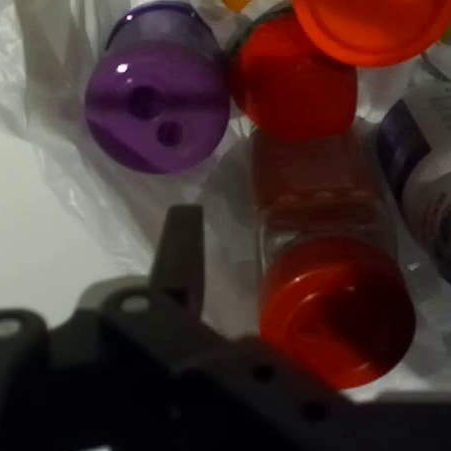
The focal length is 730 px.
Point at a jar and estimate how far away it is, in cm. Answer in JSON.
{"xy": [333, 286], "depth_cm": 19.4}
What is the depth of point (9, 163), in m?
0.30
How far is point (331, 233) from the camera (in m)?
0.21
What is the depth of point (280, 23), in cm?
24.4
